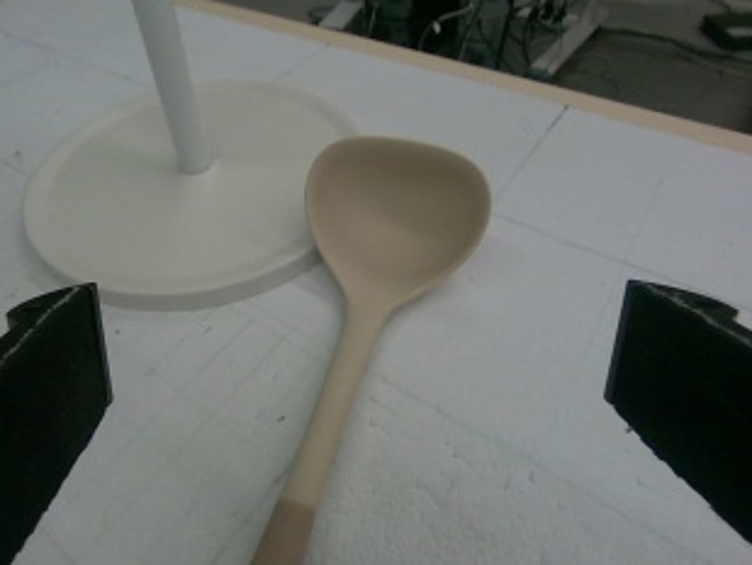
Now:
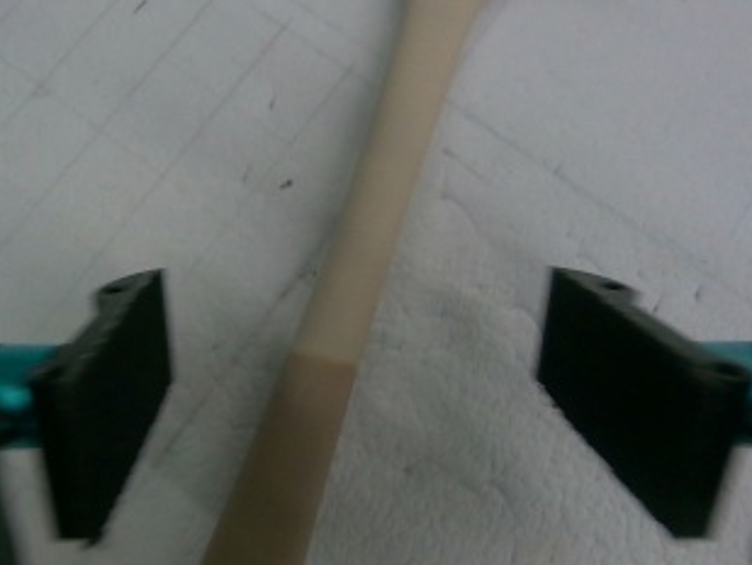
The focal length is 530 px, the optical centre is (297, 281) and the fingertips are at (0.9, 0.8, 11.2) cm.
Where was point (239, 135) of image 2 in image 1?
[256, 393]
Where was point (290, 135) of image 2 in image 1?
[284, 392]
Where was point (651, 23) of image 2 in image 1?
[481, 329]
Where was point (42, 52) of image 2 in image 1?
[154, 353]
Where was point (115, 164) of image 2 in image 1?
[186, 409]
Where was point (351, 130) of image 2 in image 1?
[318, 388]
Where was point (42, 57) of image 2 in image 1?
[154, 355]
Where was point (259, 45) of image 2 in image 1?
[269, 347]
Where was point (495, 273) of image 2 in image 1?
[404, 467]
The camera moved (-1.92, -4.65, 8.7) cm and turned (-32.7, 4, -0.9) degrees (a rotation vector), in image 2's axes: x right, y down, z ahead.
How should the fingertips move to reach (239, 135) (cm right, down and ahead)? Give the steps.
Same point in image 1: (256, 393)
Lens distortion: small
With the camera's turn undone = (256, 393) rotated by (32.7, -4, 0.9) degrees = (215, 78)
Disparity in y = 78 - 135 = -57 px
Pixels from centre = 78 - 281 = -203 px
Depth = (focal length * move down - pixels from centre * move ahead) / disparity = (530 * (-4.65) - (-203) * 8.7) / (-57) = (-2464.5 - (-1766.1)) / (-57) = -698.4 / (-57) = 12.3 cm
Right of the camera = (x - centre x) * depth / focal length = (239 - 297) * 12.3 / 530 = -1.3 cm
Down from the camera = (y - centre y) * depth / focal length = (135 - 281) * 12.3 / 530 = -3.4 cm
From the fingertips = (right, down, depth) - fingertips = (-1.3, -3.4, 12.3) - (0.9, 0.8, 11.2) = (-2.2, -4.2, 1.1) cm
Between the fingers? no
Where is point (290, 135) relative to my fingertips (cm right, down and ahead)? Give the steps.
Same point in image 1: (284, 392)
Lens distortion: small
With the camera's turn undone = (284, 392) rotated by (32.7, -4, 0.9) degrees = (245, 78)
Disparity in y = 78 - 135 = -57 px
Pixels from centre = 78 - 281 = -203 px
Depth = (focal length * move down - pixels from centre * move ahead) / disparity = (530 * (-4.65) - (-203) * 8.7) / (-57) = (-2464.5 - (-1766.1)) / (-57) = -698.4 / (-57) = 12.3 cm
Right of the camera = (x - centre x) * depth / focal length = (290 - 297) * 12.3 / 530 = -0.2 cm
Down from the camera = (y - centre y) * depth / focal length = (135 - 281) * 12.3 / 530 = -3.4 cm
From the fingertips = (right, down, depth) - fingertips = (-0.2, -3.4, 12.3) - (0.9, 0.8, 11.2) = (-1.1, -4.2, 1.1) cm
Between the fingers? no
